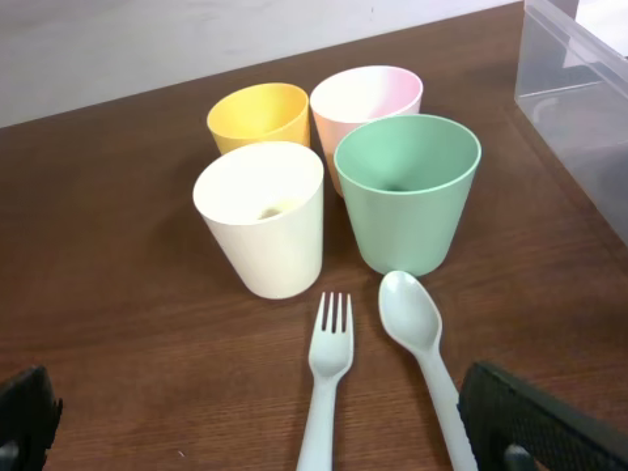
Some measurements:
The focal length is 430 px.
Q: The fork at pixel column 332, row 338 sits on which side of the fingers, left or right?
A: Right
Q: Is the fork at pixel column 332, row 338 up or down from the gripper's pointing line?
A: Down
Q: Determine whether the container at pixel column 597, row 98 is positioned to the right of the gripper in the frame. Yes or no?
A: Yes
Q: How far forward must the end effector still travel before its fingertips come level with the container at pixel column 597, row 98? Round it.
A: 20 centimetres
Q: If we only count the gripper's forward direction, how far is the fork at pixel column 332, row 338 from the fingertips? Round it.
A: 13 centimetres
